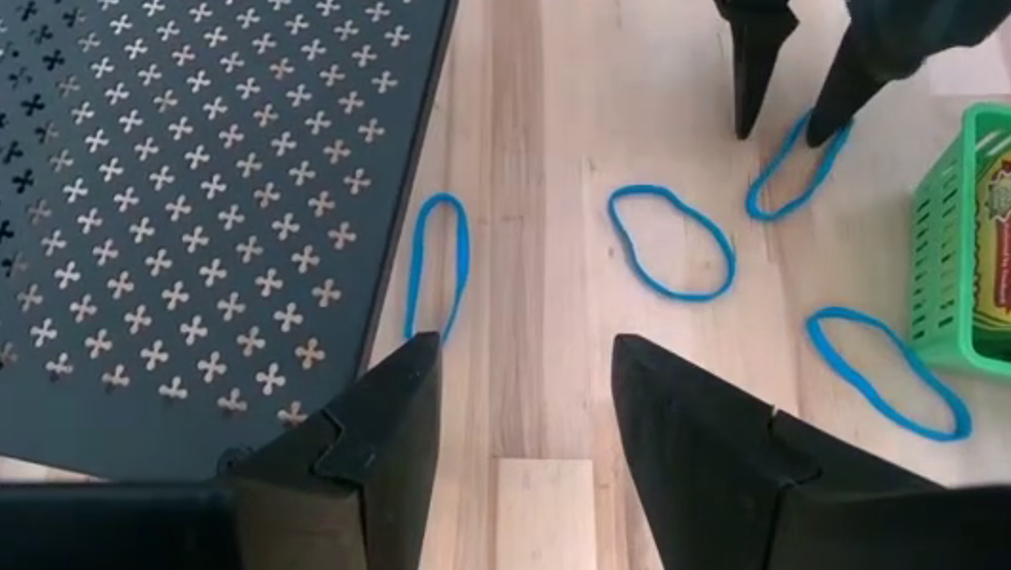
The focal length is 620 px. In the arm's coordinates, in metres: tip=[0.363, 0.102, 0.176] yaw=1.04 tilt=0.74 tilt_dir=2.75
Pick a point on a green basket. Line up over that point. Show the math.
Green basket: pixel (1000, 126)
Where the gripper would land: (552, 452)
Offset right in the picture ~ 0.193 m
Offset up in the picture ~ 0.123 m
Picture right, in the arm's axes = (cos(yaw), sin(yaw)) = (cos(1.04), sin(1.04)) = (0.506, 0.862)
Picture up, in the arm's axes = (-sin(yaw), cos(yaw)) = (-0.862, 0.506)
Move = offset right * picture right + offset up * picture up = 0.193 * (0.506, 0.862) + 0.123 * (-0.862, 0.506) = (-0.008, 0.229) m
Target = tip + move = (0.363, 0.102) + (-0.008, 0.229) = (0.355, 0.331) m
Length of the move = sqrt((-0.008)**2 + 0.229**2) = 0.229 m
Lined up before moving (within 0.02 m)? 0.229 >= 0.02, so no
